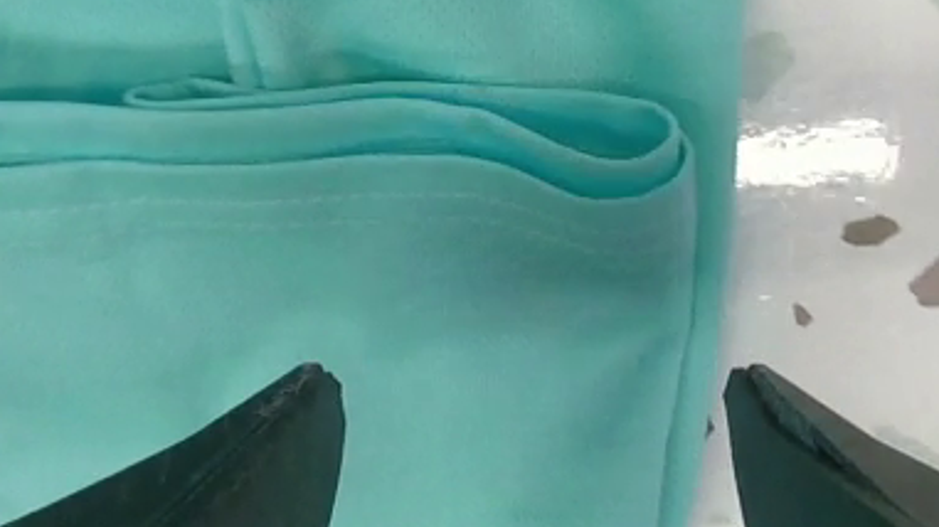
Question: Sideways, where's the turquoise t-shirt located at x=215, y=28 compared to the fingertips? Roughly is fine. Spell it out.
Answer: six centimetres left

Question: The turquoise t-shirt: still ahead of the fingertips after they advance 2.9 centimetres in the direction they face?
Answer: yes

